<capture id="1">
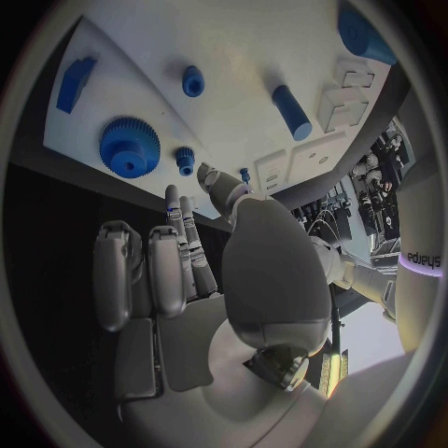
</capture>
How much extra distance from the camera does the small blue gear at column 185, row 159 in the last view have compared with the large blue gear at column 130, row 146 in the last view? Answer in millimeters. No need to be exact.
40
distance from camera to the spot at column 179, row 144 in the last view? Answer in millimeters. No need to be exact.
121
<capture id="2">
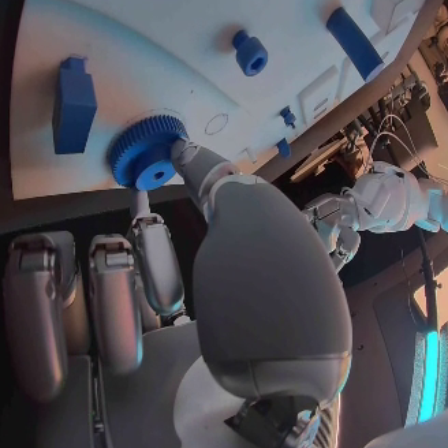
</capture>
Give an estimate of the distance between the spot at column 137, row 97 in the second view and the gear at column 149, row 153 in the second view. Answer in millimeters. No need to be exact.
36
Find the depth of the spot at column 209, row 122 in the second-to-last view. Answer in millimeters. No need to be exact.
95
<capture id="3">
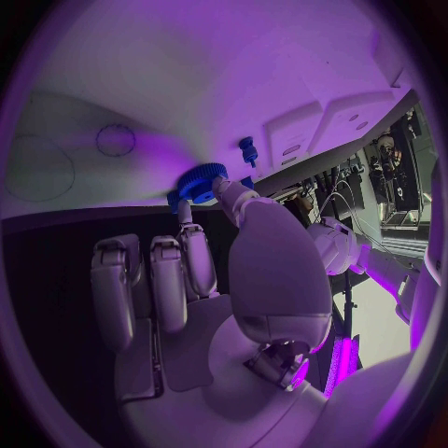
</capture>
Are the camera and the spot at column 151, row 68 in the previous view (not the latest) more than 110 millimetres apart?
nope
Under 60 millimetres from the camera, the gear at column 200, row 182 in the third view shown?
nope
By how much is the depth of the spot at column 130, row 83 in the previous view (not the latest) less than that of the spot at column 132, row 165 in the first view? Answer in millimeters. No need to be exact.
28
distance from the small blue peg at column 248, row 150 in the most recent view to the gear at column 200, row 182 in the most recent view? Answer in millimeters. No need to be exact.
54
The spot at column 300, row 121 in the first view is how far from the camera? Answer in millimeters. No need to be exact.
66
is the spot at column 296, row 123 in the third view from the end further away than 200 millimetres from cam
nope
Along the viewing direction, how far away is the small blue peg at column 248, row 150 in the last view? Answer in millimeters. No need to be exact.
101
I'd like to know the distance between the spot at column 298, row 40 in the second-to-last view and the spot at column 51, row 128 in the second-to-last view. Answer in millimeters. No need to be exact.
144
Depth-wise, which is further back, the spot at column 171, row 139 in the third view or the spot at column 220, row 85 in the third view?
spot at column 171, row 139 in the third view
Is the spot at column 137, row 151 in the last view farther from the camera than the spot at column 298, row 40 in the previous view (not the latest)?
nope
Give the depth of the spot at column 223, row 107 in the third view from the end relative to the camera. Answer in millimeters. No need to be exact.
85
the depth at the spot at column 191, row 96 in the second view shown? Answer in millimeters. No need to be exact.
104
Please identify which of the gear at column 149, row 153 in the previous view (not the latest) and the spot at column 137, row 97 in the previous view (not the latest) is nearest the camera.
spot at column 137, row 97 in the previous view (not the latest)
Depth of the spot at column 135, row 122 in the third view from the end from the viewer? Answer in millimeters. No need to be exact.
78
